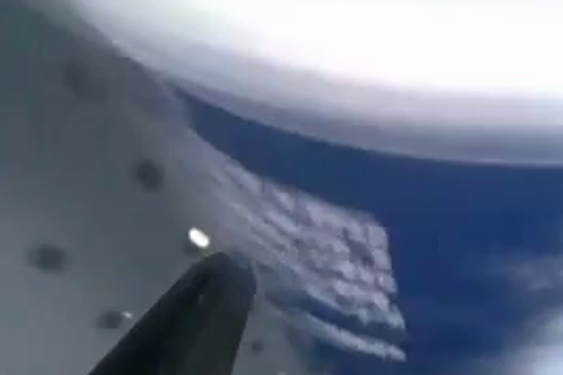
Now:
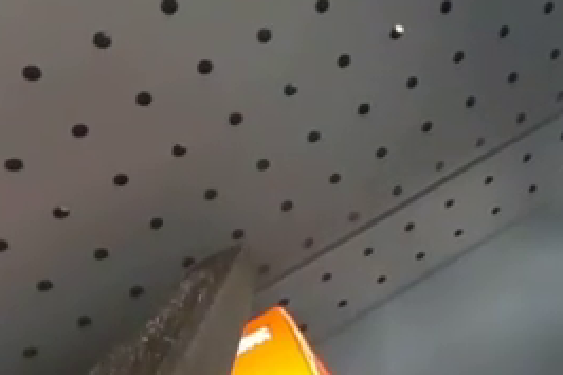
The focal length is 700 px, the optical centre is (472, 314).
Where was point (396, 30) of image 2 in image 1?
out of view
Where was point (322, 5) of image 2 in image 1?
out of view
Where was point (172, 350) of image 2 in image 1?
on the gripper
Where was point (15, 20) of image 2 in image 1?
out of view
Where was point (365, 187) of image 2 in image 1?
out of view
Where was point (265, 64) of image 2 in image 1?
out of view
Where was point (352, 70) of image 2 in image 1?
out of view
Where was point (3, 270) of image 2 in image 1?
out of view
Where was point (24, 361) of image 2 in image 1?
out of view
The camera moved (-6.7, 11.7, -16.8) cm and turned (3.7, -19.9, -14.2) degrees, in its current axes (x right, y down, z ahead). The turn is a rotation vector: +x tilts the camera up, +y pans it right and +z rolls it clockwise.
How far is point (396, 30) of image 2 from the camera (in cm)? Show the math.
Match in image 1: out of view, so can't triangulate
Estimated depth ≈ 28.9 cm
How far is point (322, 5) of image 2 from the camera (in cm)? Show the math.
Match in image 1: out of view, so can't triangulate
Estimated depth ≈ 26.5 cm
